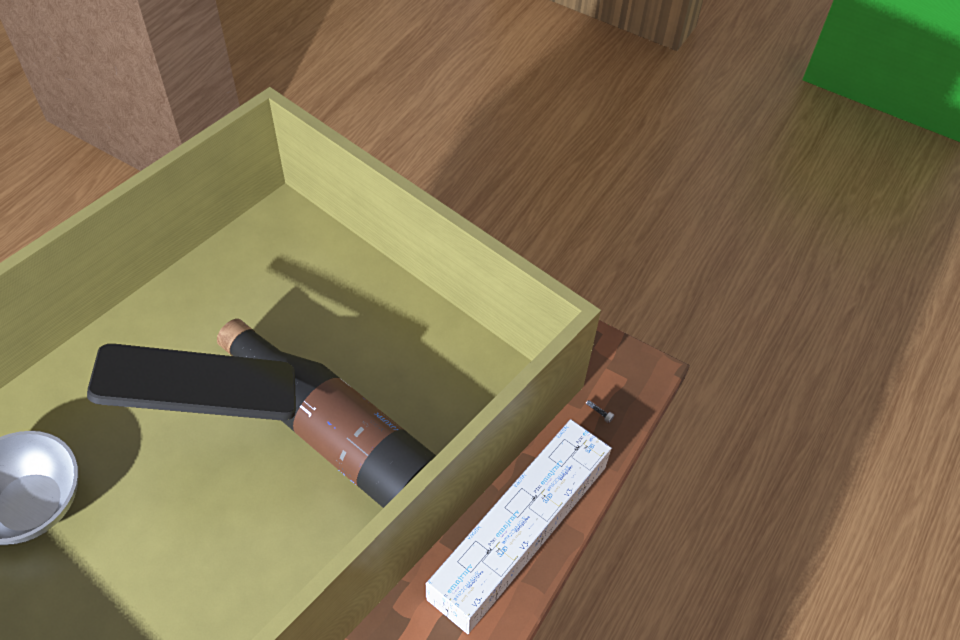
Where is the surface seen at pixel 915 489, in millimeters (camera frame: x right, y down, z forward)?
(812, 316, 1768)

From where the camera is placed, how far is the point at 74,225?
810 millimetres

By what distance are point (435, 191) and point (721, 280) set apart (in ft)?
2.192

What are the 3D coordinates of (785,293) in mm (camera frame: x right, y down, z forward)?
(653, -57, 2028)

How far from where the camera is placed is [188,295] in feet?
3.004

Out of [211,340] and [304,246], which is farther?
[304,246]

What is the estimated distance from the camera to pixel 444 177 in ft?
7.198

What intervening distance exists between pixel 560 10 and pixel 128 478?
2.082 metres

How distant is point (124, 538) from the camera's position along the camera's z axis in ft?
2.531

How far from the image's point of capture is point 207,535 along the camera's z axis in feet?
2.543

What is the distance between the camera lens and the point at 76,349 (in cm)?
87.6

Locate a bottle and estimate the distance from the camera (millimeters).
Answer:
(339,420), 774 millimeters

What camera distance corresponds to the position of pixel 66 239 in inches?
31.92

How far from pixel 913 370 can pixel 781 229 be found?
1.386 feet

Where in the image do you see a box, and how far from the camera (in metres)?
(517, 526), 0.750 metres

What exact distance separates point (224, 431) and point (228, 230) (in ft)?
0.766

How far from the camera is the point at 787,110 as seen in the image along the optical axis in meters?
2.365

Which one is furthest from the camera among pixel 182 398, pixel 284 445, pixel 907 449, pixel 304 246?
pixel 907 449

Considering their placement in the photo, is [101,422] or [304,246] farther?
[304,246]
